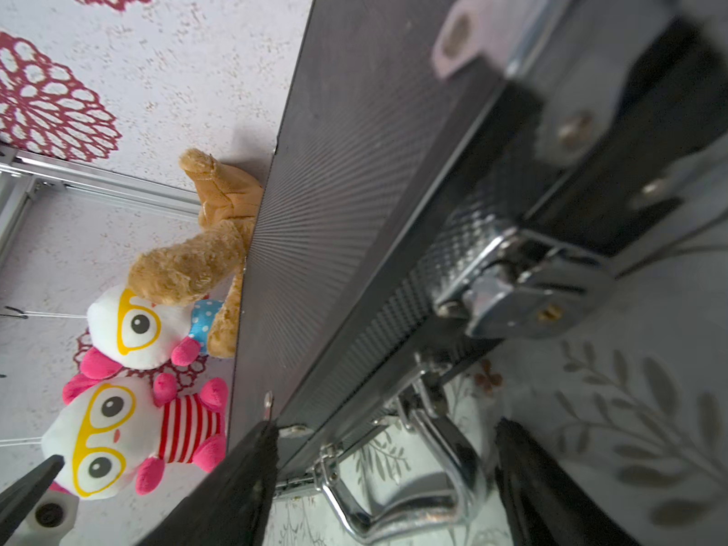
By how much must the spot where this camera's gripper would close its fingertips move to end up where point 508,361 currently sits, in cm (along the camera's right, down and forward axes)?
(4.1, -2.1, 0.6)

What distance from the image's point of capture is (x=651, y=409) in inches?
2.59

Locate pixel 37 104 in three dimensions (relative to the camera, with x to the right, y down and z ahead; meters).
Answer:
(-0.426, -0.206, 0.432)

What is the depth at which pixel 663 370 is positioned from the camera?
65mm

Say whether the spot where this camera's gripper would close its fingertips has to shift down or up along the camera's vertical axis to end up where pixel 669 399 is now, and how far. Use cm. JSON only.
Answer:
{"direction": "up", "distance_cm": 2.3}

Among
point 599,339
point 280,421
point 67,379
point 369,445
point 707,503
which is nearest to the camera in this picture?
point 707,503

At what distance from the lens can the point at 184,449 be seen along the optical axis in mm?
425

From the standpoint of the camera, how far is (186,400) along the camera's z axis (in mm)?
452

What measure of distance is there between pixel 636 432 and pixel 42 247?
2.273 feet

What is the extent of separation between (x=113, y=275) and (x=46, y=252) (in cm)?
8.5

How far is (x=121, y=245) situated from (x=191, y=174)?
23.7cm

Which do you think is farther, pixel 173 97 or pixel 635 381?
pixel 173 97

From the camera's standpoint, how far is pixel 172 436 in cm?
41.8

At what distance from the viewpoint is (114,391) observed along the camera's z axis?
1.346 ft

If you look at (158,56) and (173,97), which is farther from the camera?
(173,97)

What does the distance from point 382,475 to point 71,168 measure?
2.107ft

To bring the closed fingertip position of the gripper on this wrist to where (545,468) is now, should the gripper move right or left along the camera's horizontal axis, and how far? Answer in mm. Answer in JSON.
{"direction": "right", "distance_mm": 35}

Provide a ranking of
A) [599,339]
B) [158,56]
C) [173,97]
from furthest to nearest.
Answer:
[173,97]
[158,56]
[599,339]

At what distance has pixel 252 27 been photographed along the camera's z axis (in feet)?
1.129

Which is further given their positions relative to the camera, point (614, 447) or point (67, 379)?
point (67, 379)

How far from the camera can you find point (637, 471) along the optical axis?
0.219 ft

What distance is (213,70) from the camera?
38.7 centimetres

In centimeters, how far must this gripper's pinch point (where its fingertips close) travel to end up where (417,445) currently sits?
5.3

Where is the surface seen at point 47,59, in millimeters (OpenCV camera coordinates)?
(-364, -231, 379)

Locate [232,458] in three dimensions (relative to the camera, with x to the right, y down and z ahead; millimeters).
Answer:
(-32, 43, 79)

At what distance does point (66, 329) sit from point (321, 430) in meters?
0.536

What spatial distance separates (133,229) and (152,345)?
0.787 feet
